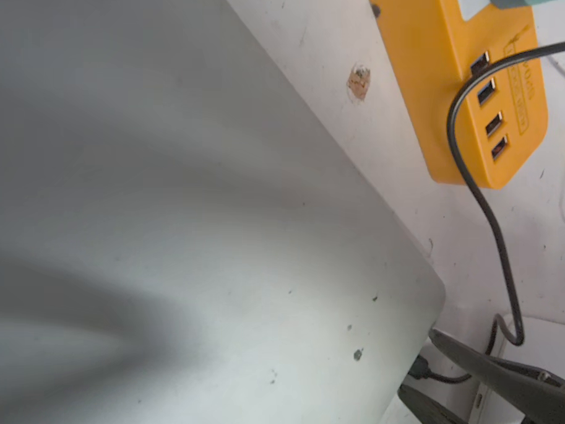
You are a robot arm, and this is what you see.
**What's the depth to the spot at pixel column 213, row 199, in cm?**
12.5 centimetres

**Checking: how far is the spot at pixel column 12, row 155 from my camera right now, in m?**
0.101 metres

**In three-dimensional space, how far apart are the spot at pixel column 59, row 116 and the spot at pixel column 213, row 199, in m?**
0.039 metres

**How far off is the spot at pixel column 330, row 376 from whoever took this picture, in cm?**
15.5 centimetres

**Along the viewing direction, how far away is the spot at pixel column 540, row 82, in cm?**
15.8 centimetres

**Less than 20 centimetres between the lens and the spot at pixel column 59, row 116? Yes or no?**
yes

